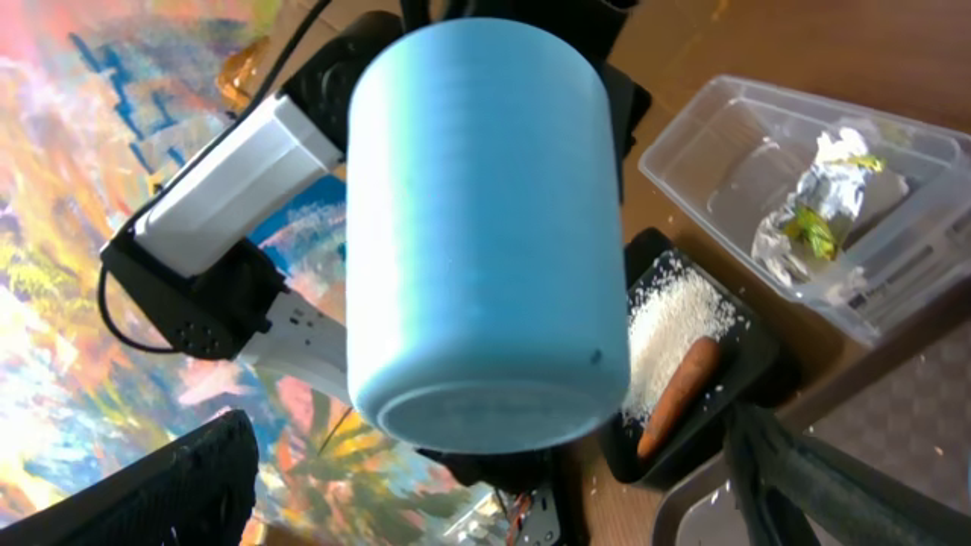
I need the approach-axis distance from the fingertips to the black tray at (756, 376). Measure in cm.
24.2 centimetres
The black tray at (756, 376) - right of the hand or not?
Yes
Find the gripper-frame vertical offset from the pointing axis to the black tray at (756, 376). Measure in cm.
16.2 centimetres down
